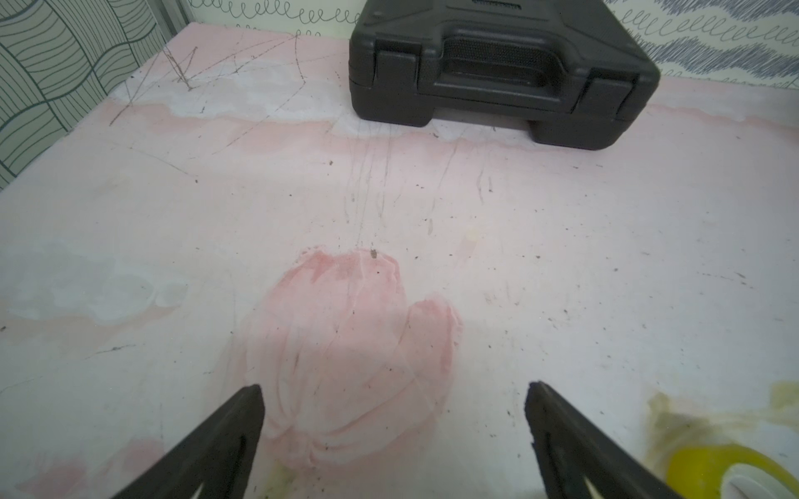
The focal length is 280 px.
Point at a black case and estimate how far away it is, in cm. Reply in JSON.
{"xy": [542, 61], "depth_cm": 22.6}
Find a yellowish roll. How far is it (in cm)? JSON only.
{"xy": [703, 468], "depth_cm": 11.7}
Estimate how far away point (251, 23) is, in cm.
37.3
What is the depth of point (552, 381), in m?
0.143
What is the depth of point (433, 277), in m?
0.172
